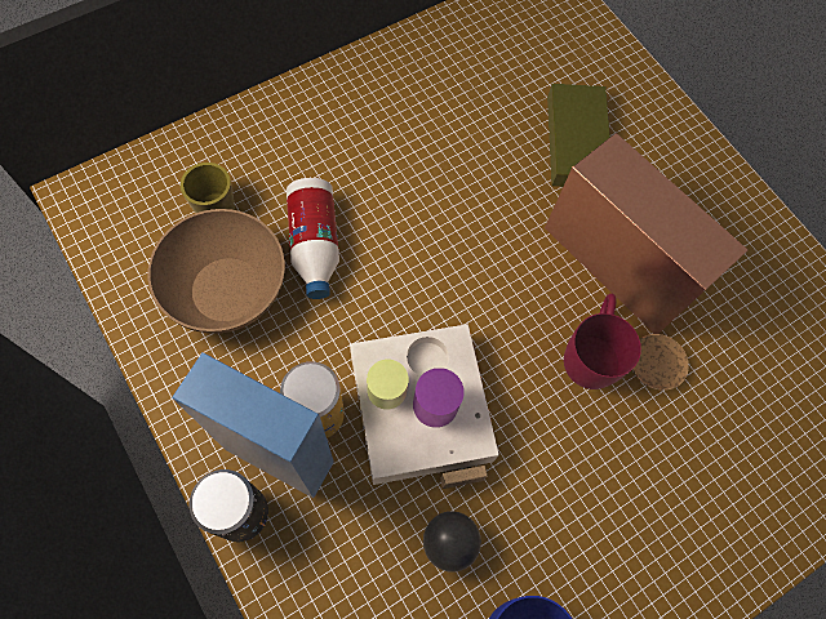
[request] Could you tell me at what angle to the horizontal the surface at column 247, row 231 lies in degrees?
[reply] 65
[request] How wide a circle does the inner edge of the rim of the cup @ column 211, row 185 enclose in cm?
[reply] 5.6
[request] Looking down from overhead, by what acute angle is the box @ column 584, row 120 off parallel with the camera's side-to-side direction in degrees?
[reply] 88
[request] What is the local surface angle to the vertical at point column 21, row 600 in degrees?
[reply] 0
